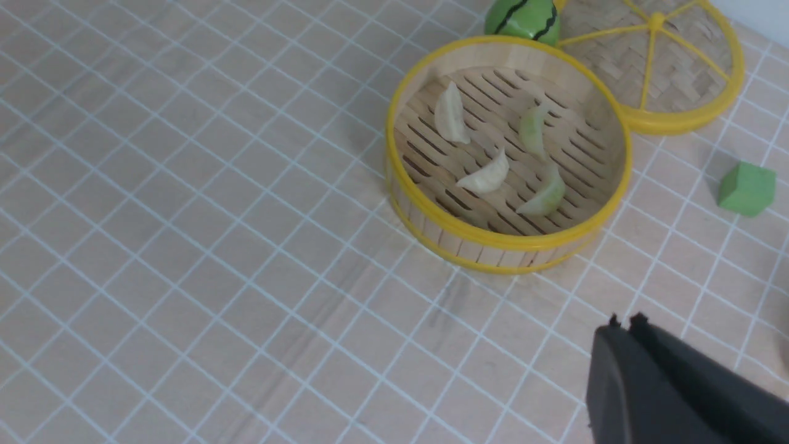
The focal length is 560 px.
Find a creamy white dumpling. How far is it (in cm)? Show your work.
Position in the image: (450, 125)
Edge pixels: (443, 92), (454, 142)
Size in the image = √((454 - 443)² + (142 - 92)²) = 51 px
True size ≈ 4.8 cm
Distance = focal length × true size / size in the image = 560 × 4.8 / 51 = 52.7 cm
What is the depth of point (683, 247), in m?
0.529
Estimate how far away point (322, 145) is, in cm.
56.6
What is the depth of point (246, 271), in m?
0.506
